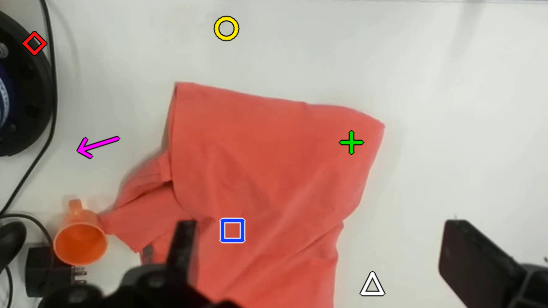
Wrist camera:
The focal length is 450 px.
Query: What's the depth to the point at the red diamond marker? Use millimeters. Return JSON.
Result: {"answer_mm": 417}
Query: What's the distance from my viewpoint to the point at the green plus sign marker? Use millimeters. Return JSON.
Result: {"answer_mm": 499}
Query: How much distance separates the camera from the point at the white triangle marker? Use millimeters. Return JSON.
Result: {"answer_mm": 657}
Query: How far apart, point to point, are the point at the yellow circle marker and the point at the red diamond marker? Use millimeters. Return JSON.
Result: {"answer_mm": 184}
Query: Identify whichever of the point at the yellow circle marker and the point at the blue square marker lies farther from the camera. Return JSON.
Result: {"answer": "point at the blue square marker"}
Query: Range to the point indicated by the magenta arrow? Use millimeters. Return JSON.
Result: {"answer_mm": 483}
